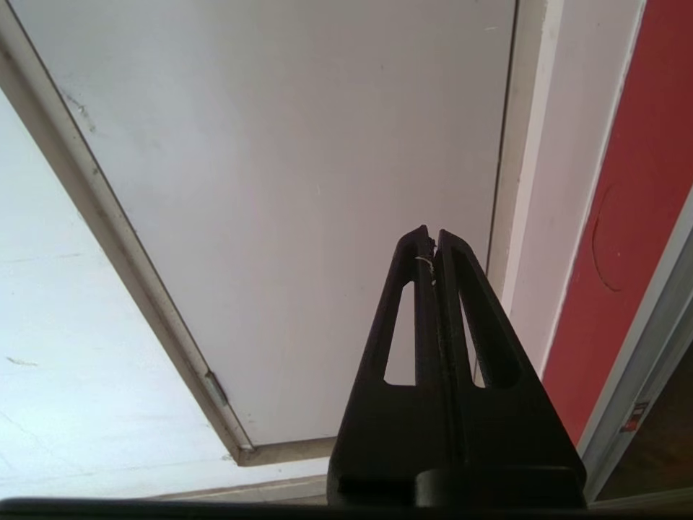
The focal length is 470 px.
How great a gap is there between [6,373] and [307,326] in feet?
1.567

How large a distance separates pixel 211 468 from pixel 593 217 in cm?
91.2

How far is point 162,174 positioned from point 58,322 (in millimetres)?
303

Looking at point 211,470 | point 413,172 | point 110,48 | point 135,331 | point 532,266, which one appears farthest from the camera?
point 211,470

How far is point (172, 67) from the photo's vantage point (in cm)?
50.2

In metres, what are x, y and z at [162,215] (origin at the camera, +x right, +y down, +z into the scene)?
(-0.237, -0.057, 0.624)

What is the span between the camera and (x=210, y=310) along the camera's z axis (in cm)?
74.4

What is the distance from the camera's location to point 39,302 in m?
0.683

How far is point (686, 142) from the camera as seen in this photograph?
1.292 feet

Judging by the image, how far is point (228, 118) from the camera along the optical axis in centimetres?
54.0

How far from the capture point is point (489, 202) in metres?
0.632

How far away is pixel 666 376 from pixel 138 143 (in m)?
0.701

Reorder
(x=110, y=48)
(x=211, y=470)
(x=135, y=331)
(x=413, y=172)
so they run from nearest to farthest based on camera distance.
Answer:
(x=110, y=48), (x=413, y=172), (x=135, y=331), (x=211, y=470)

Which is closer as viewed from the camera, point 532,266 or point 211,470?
point 532,266

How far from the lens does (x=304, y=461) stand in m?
1.032

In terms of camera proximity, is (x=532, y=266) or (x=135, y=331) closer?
(x=532, y=266)

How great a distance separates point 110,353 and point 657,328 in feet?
2.528

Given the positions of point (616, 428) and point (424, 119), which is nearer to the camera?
point (424, 119)

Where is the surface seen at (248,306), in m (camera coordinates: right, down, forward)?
(-0.152, 0.072, 0.741)

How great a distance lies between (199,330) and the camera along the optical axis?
30.43 inches

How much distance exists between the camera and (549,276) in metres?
0.677

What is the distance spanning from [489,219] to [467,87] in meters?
0.198

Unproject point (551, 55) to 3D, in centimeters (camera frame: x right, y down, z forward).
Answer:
(21.6, -21.8, 48.0)
